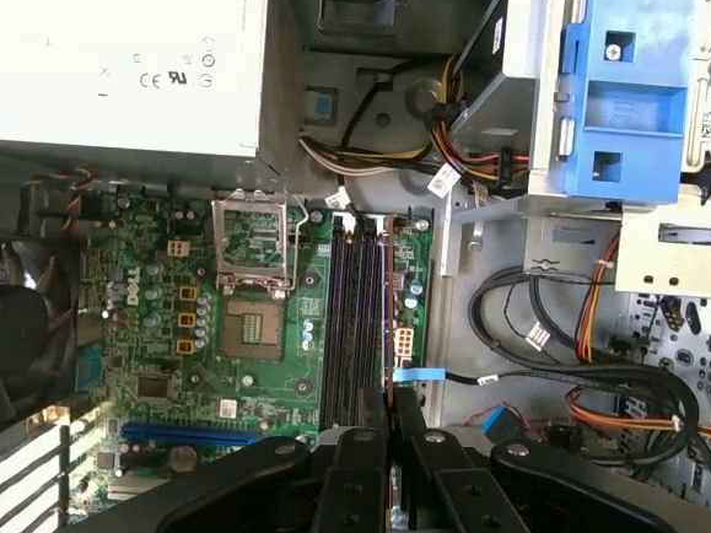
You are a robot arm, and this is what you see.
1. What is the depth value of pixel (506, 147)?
12.1 in
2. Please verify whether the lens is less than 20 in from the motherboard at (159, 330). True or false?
true
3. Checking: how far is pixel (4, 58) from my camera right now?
7.3 in
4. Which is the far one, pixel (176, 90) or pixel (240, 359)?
pixel (240, 359)
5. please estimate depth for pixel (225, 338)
13.1 in
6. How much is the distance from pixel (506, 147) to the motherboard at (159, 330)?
10.3 in
